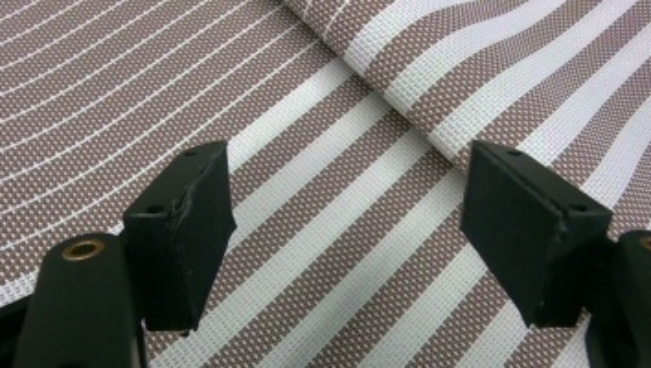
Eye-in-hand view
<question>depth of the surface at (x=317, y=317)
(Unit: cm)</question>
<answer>13.7 centimeters</answer>
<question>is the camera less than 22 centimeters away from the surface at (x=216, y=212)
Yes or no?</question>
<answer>Yes</answer>
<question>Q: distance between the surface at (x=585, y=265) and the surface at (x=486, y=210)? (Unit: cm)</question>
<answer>2.7 centimeters</answer>
